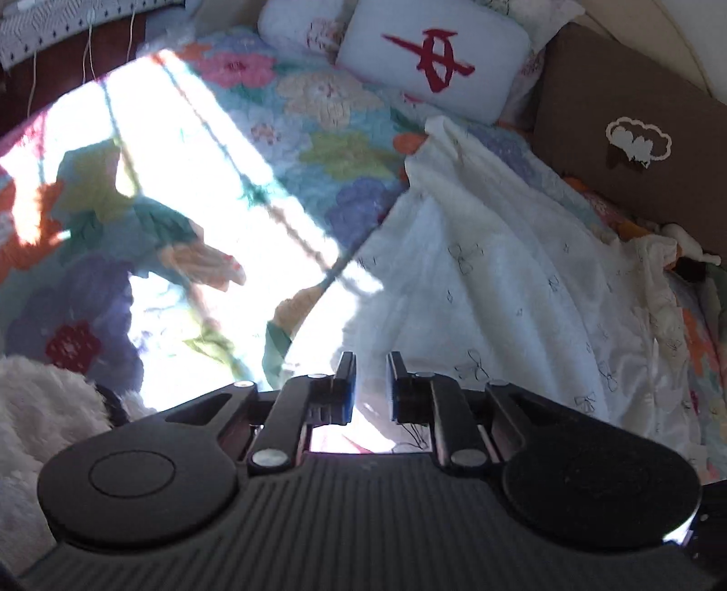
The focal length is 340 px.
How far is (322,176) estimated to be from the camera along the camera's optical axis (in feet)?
1.250

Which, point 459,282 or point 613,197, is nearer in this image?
point 459,282

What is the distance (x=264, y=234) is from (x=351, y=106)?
0.957ft

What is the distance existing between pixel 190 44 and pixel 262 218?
1.774 ft

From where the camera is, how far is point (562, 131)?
526mm

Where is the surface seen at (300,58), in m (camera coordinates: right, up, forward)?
(-0.128, 0.423, 0.538)

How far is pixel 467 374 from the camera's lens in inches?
10.26

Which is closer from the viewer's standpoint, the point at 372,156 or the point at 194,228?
the point at 194,228

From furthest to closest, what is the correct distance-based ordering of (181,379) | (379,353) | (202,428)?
(379,353) → (181,379) → (202,428)

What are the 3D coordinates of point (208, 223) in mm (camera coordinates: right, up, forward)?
(-146, 52, 285)

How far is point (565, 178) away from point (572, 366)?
1.408 feet

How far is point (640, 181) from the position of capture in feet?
1.588

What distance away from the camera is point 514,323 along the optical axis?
1.007 ft

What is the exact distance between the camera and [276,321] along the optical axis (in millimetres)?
248

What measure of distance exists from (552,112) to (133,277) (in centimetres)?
70.6

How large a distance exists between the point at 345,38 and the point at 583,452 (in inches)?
27.23

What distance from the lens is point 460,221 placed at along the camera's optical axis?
0.379 meters

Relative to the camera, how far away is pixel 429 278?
1.026 ft

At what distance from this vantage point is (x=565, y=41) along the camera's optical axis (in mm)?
459

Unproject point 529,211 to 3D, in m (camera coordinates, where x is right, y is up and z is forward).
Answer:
(0.225, 0.097, 0.429)

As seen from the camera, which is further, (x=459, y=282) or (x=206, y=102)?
(x=206, y=102)

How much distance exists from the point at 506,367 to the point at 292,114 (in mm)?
428

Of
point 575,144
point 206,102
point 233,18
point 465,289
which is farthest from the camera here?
point 233,18
